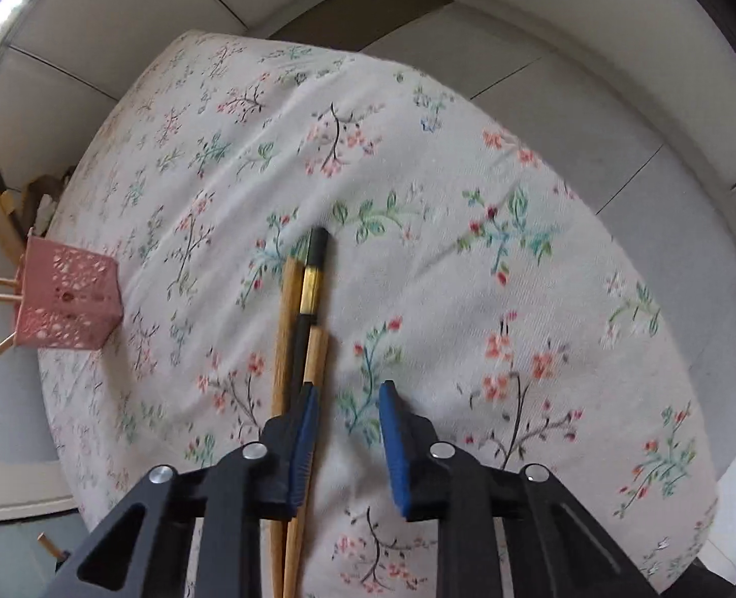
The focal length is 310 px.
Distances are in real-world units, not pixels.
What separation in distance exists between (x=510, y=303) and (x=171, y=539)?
132 millimetres

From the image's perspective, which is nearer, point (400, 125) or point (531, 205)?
point (531, 205)

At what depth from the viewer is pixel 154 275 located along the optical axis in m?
0.194

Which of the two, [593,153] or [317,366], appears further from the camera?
[593,153]

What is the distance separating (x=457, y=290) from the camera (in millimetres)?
121

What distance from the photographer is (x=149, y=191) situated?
0.219m

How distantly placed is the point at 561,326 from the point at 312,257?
0.110 meters

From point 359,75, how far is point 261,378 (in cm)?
18.5

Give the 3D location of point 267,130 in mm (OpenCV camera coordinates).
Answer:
(-63, -111, 175)

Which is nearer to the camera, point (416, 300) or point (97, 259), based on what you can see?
point (416, 300)

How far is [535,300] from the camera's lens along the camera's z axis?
0.358 ft

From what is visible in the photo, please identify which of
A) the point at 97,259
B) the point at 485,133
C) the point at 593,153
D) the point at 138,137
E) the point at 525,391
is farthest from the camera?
the point at 593,153

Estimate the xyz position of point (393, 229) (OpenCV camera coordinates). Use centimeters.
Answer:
(1.1, -3.0, 13.4)

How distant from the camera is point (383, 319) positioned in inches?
5.10

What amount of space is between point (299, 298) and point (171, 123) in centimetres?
25.1

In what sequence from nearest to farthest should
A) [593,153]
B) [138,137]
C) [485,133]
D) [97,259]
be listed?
[485,133] < [97,259] < [138,137] < [593,153]

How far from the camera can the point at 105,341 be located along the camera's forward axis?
21.4cm

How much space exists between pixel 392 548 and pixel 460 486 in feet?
0.271

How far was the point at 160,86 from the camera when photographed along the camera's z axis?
0.261 metres

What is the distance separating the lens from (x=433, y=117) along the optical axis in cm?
13.5

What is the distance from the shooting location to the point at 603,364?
95mm

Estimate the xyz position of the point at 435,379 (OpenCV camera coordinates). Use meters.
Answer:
(0.026, 0.031, 0.118)

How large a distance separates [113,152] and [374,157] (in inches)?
15.01
